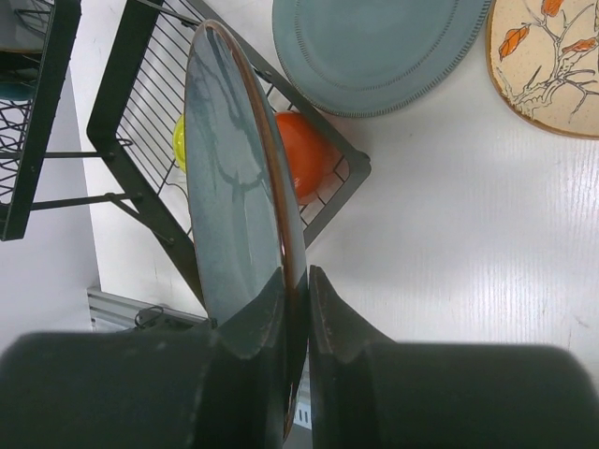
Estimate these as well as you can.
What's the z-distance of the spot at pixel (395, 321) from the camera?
16.6in

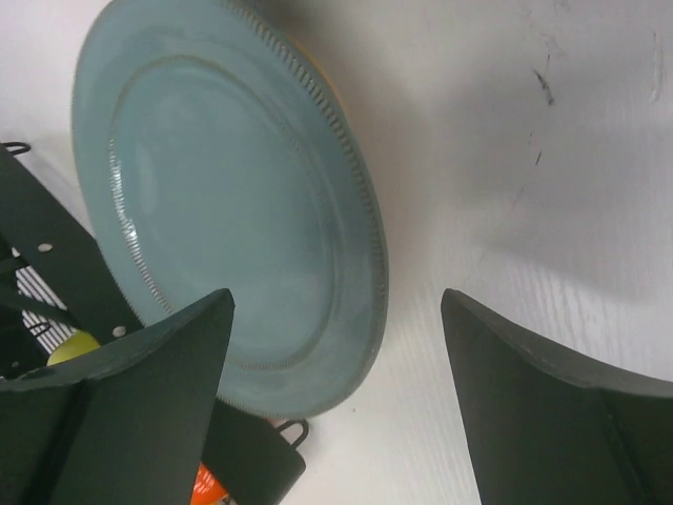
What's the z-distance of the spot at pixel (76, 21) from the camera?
10.9in

